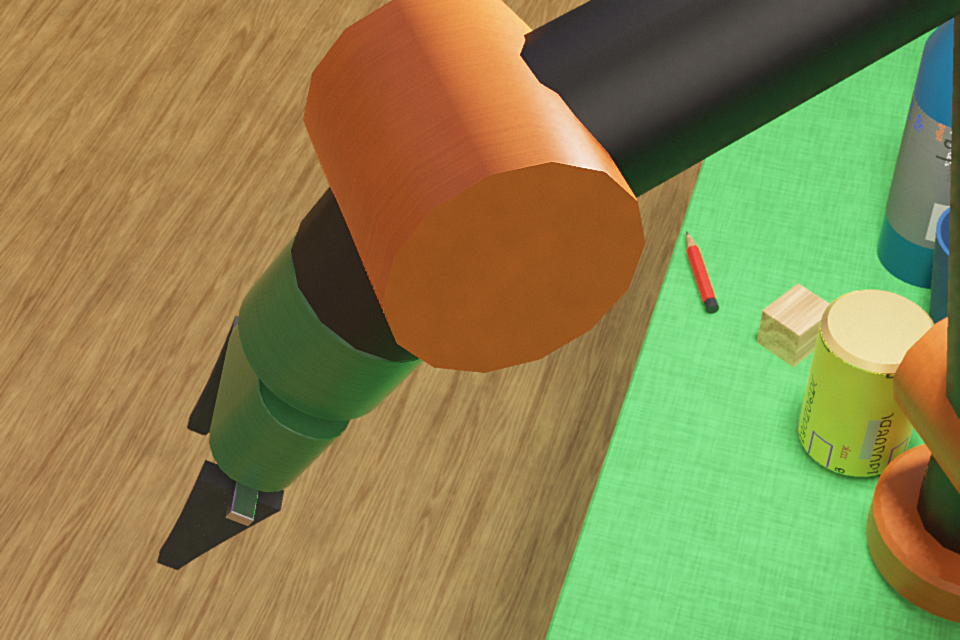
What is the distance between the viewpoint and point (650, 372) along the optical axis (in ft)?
3.910

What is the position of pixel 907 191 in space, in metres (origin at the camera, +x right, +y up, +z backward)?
(0.308, 0.092, -1.209)

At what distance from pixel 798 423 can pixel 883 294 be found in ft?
0.390

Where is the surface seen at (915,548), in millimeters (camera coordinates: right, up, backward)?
(270, -142, -1042)

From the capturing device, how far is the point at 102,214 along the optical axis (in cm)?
237.8

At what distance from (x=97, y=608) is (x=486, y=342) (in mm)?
1411

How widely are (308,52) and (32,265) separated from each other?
0.597m

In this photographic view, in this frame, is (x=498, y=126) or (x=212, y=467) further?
(x=212, y=467)

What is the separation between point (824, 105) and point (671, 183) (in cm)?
102.7

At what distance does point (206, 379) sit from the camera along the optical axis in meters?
2.158

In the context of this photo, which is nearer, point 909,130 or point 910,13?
point 910,13

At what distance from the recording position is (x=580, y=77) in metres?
0.601

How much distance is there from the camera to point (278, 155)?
247.1 centimetres

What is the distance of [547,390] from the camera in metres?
2.148

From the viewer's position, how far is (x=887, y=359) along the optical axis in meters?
1.051

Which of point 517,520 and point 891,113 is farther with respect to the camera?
point 517,520

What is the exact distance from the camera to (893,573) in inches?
41.41
